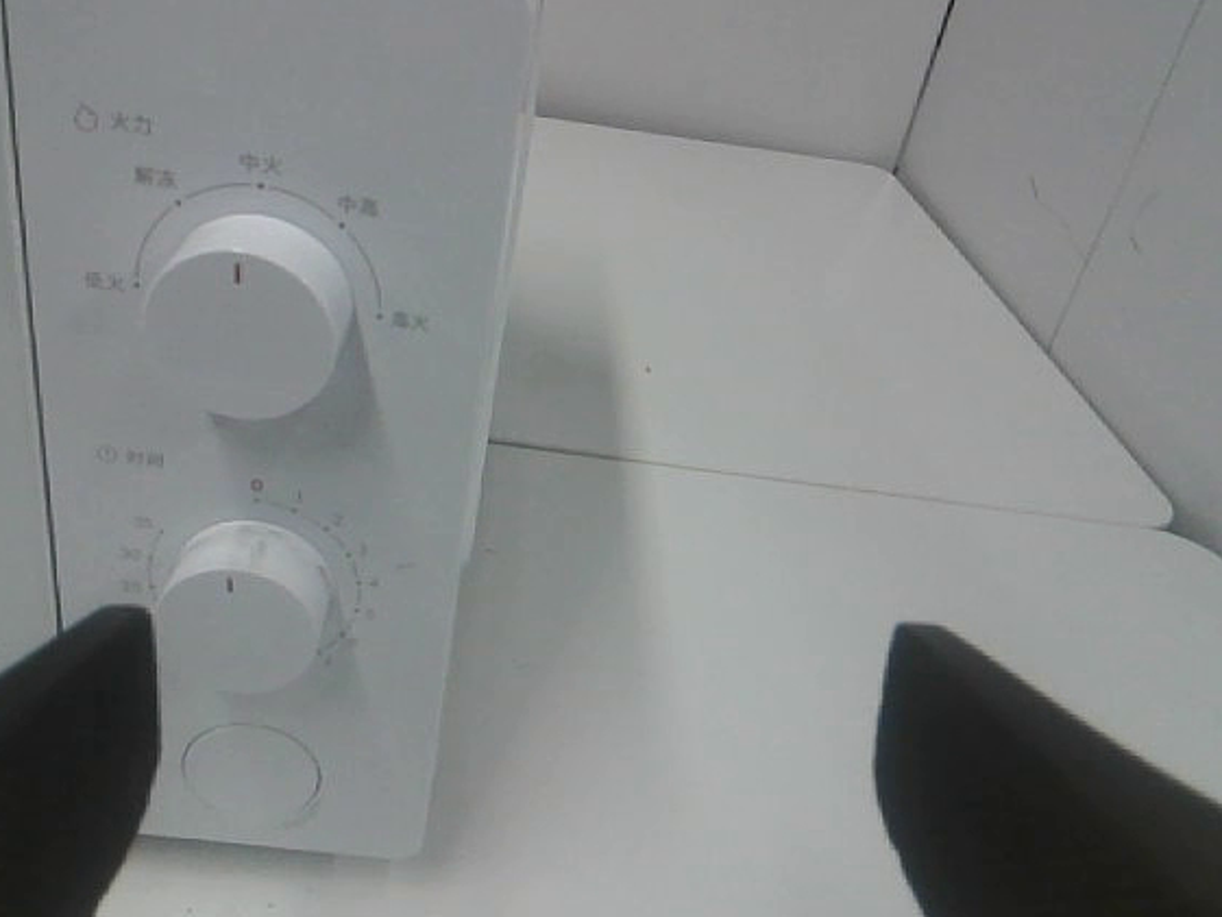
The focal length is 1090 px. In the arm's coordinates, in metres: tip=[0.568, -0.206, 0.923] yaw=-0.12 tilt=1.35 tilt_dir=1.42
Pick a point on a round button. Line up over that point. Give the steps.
Round button: at (255, 774)
Spot straight below the gripper: below the picture
Offset right in the picture ≈ -0.046 m
Offset up in the picture ≈ 0.099 m
Picture right, in the arm's axes = (cos(yaw), sin(yaw)) = (cos(-0.12), sin(-0.12)) = (0.993, -0.120)
Picture up, in the arm's axes = (-sin(yaw), cos(yaw)) = (0.120, 0.993)
Move = offset right * picture right + offset up * picture up = -0.046 * (0.993, -0.120) + 0.099 * (0.120, 0.993) = (-0.034, 0.104) m
Goal = tip + move = (0.568, -0.206) + (-0.034, 0.104) = (0.534, -0.102) m
Distance to move = sqrt((-0.034)^2 + 0.104^2) = 0.109 m
Lined up before the move (within 0.02 m)? 0.109 >= 0.02, so no
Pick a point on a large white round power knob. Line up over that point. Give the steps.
Large white round power knob: at (247, 310)
Spot straight below the gripper: below the picture
Offset right in the picture ≈ -0.050 m
Offset up in the picture ≈ 0.096 m
Picture right, in the arm's axes = (cos(yaw), sin(yaw)) = (cos(-0.12), sin(-0.12)) = (0.993, -0.120)
Picture up, in the arm's axes = (-sin(yaw), cos(yaw)) = (0.120, 0.993)
Move = offset right * picture right + offset up * picture up = -0.050 * (0.993, -0.120) + 0.096 * (0.120, 0.993) = (-0.038, 0.101) m
Goal = tip + move = (0.568, -0.206) + (-0.038, 0.101) = (0.530, -0.105) m
Distance to move = sqrt((-0.038)^2 + 0.101^2) = 0.108 m
Lined up before the move (within 0.02 m)? 0.108 >= 0.02, so no
